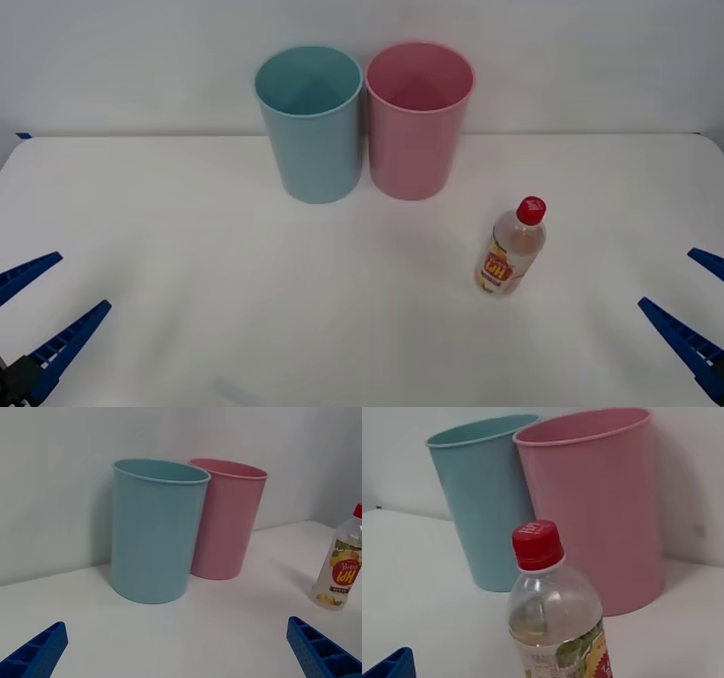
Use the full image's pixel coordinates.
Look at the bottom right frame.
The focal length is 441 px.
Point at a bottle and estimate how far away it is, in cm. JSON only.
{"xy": [567, 662], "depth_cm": 29.3}
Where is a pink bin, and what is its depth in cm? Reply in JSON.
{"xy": [595, 505], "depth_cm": 47.8}
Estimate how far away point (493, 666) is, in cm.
49.3
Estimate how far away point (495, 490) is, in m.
0.57
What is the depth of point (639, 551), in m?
0.52
